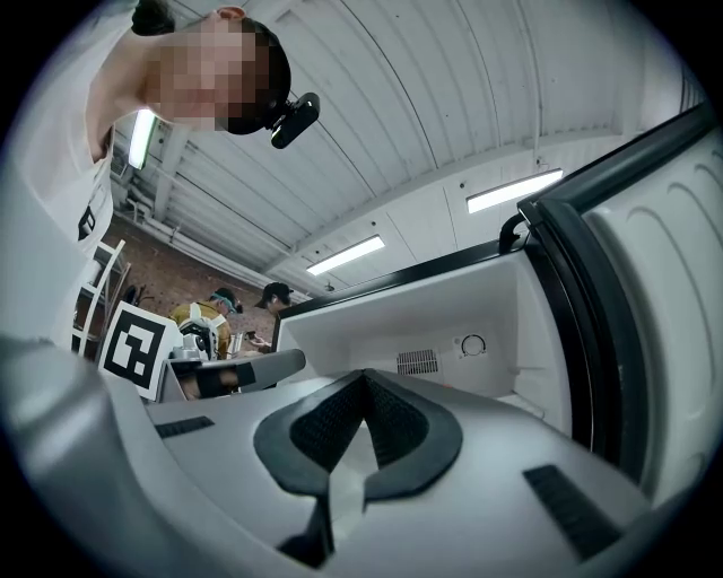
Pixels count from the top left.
pixel (301, 286) camera distance: 3.57 meters
camera depth of pixel (273, 203): 1.78 meters
measured distance pixel (419, 160) to pixel (301, 286): 3.13 meters
pixel (513, 242) depth value: 0.13 meters
